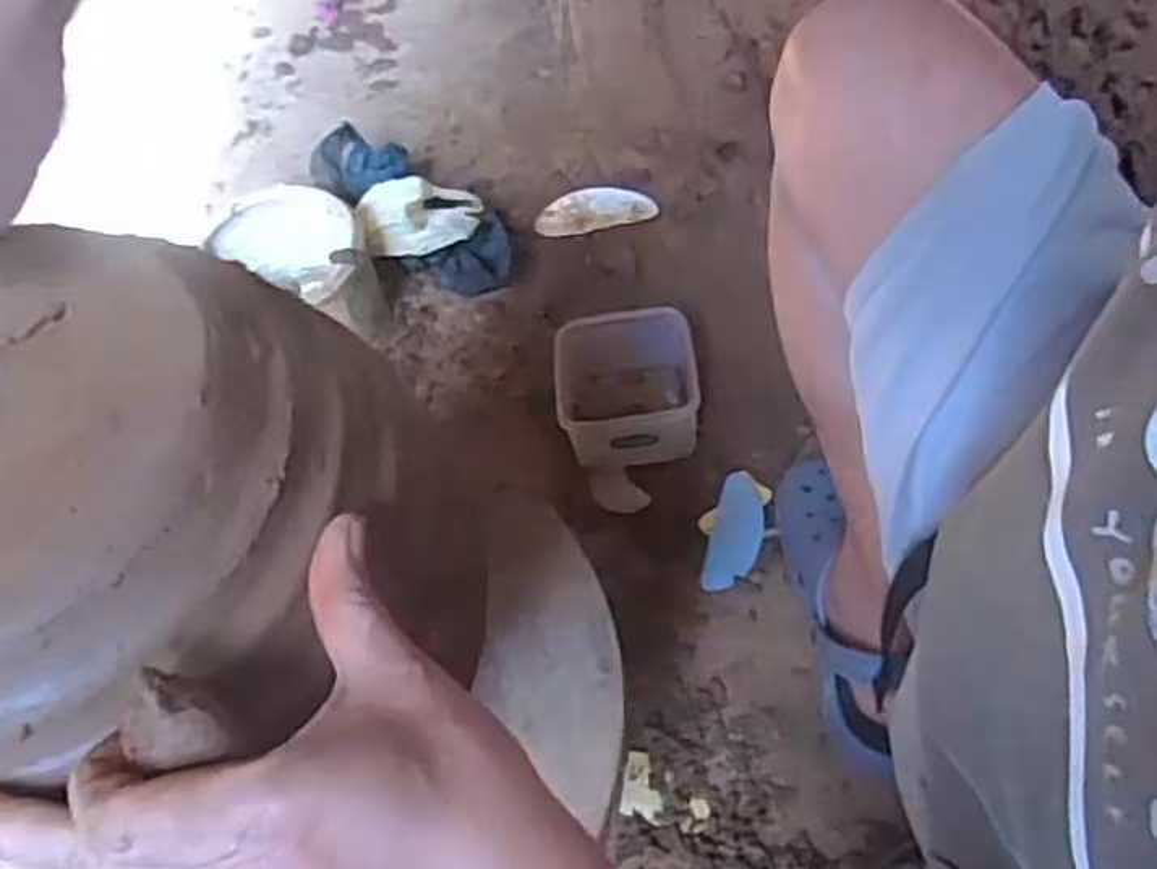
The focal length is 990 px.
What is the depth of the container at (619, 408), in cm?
98.0
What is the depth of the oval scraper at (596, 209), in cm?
117.4
